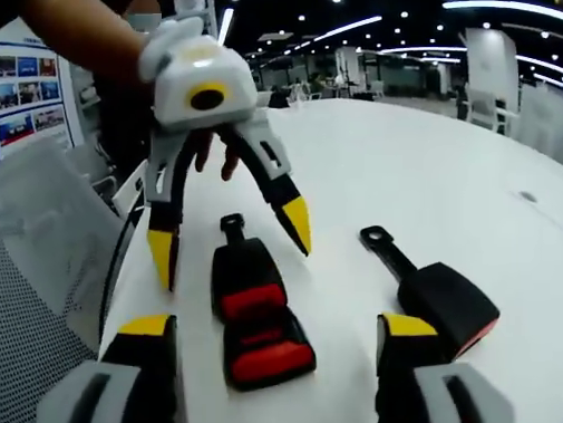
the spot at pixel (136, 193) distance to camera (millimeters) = 651
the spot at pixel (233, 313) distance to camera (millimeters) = 142
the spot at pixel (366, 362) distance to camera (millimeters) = 118
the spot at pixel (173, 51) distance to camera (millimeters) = 118
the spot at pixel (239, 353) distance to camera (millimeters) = 107
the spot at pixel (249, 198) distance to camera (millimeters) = 330
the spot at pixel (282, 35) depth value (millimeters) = 4569
